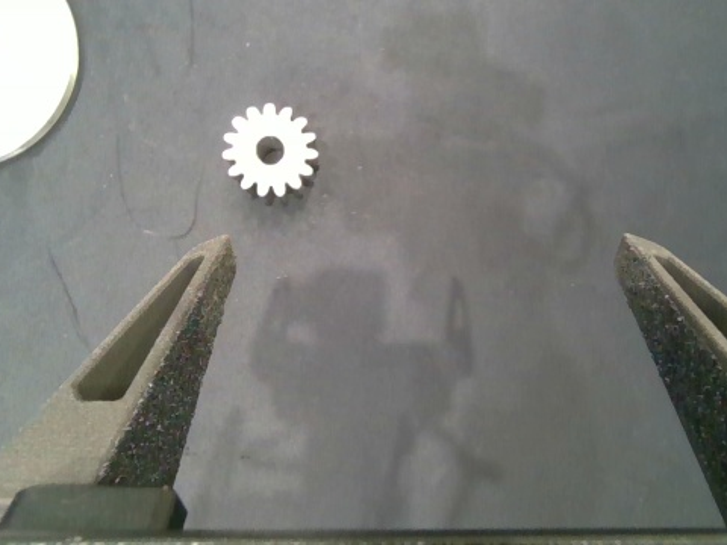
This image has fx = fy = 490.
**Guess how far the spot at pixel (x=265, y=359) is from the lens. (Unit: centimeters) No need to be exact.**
Estimated at 29 cm.

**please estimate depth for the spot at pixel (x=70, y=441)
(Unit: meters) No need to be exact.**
Roughly 0.07 m from the viewpoint.

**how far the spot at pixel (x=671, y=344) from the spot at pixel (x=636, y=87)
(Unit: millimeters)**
About 268 mm, straight-line.

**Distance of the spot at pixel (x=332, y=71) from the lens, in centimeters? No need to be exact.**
Around 30 cm.

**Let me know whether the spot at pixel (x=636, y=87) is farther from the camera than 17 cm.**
Yes

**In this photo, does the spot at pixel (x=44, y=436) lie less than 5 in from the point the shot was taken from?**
Yes

